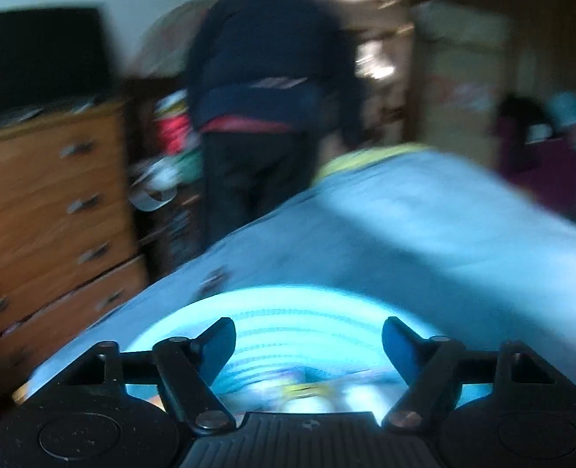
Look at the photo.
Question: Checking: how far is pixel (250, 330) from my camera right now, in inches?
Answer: Approximately 16 inches.

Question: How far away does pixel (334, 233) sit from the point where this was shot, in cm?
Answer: 84 centimeters.

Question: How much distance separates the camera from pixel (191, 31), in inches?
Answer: Around 61 inches.

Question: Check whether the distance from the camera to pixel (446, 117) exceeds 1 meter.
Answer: Yes.

